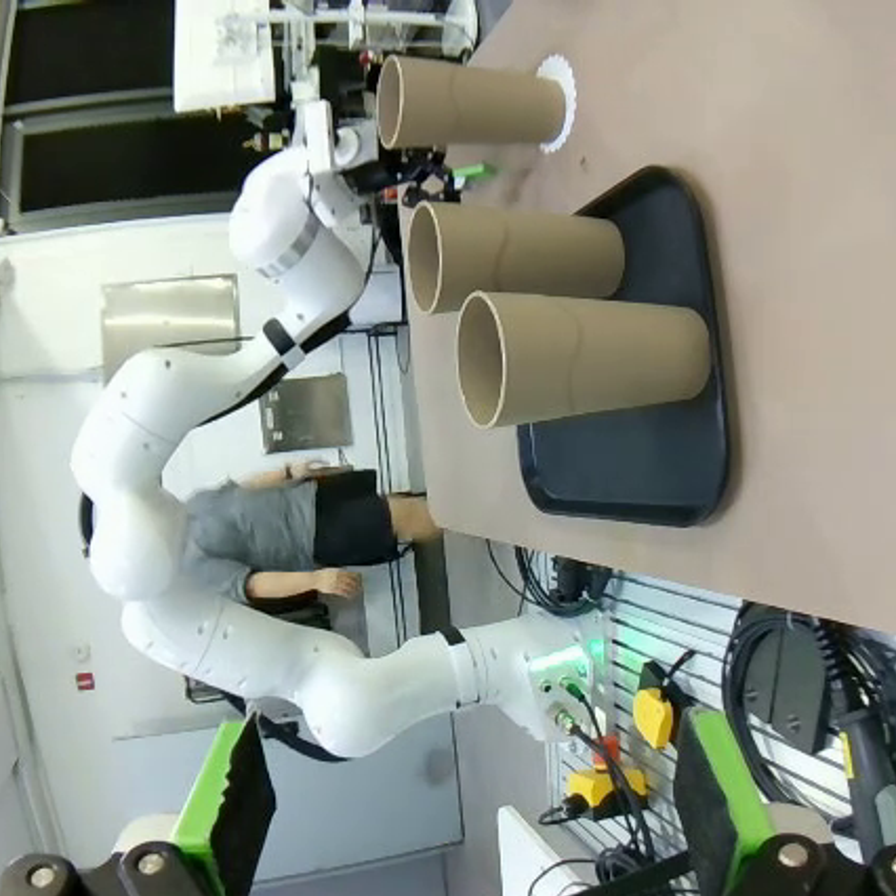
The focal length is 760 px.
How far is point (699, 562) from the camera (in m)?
0.535
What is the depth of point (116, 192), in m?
3.955
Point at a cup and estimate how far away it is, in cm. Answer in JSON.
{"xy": [539, 358], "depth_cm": 43.6}
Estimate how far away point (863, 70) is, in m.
0.311
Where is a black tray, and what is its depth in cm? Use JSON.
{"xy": [646, 463], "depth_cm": 58.4}
